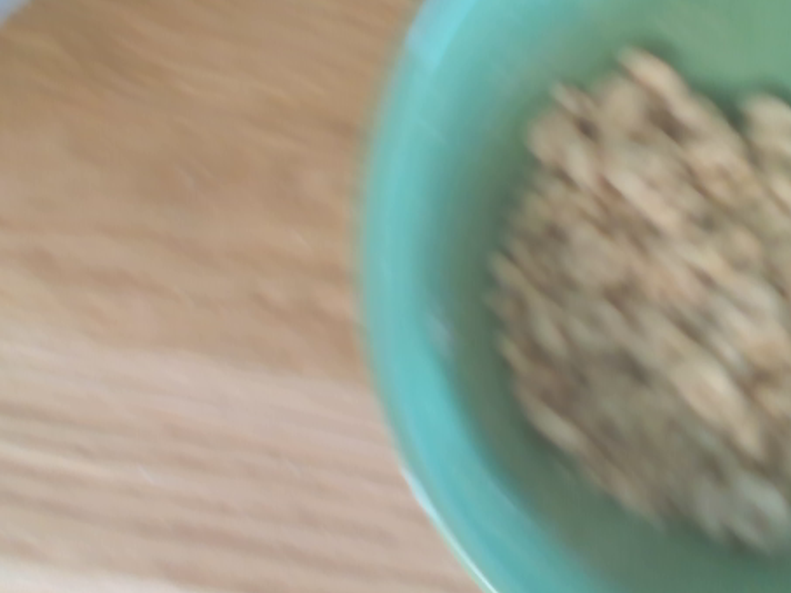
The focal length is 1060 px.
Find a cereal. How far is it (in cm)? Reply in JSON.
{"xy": [687, 358], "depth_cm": 24.5}
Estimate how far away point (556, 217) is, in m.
0.25
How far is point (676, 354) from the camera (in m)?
0.24
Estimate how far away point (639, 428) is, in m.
0.24
